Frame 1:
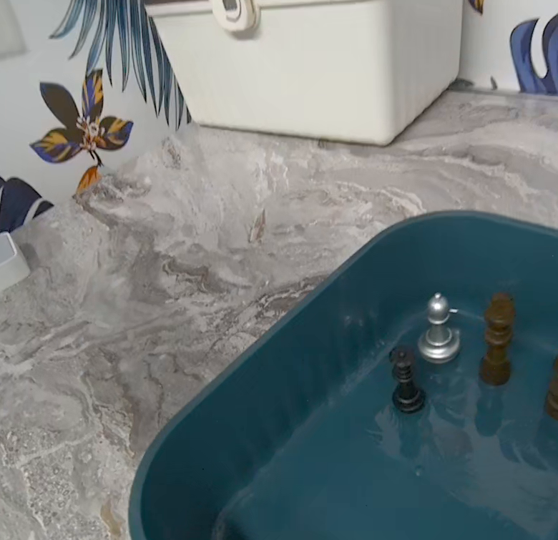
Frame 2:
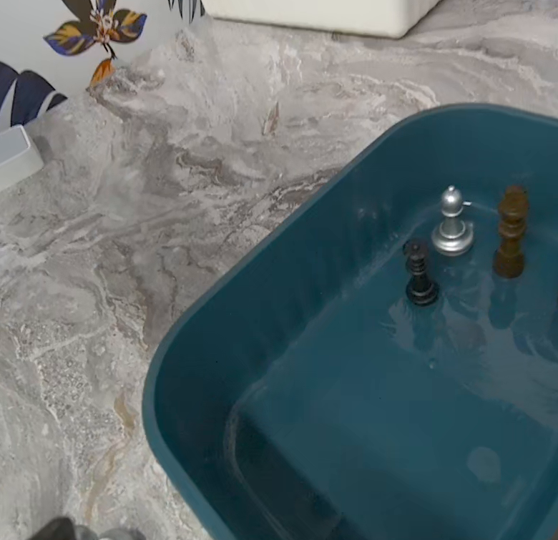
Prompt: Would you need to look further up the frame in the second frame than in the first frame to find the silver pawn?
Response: Yes

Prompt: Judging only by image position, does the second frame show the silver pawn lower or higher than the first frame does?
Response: Higher

